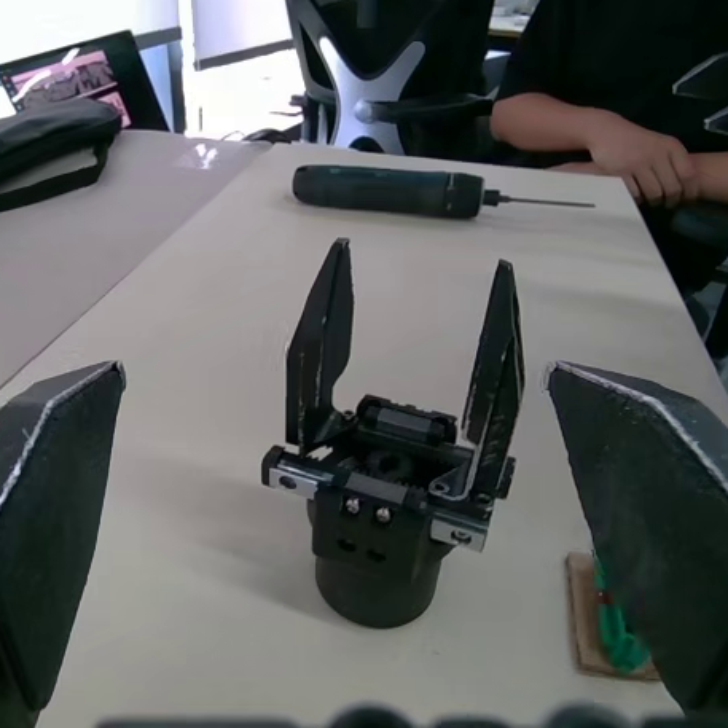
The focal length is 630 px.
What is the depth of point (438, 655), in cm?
22.5
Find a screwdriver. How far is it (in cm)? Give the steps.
Position in the image: (421, 193)
Edges: (443, 216), (445, 172)
Apparent size = √((445 − 443)² + (216 − 172)²) = 44 px
Real size ≈ 3.8 cm
Distance = focal length × real size / apparent size = 630 × 3.8 / 44 = 54.4 cm
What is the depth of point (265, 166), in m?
0.717
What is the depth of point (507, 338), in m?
0.171
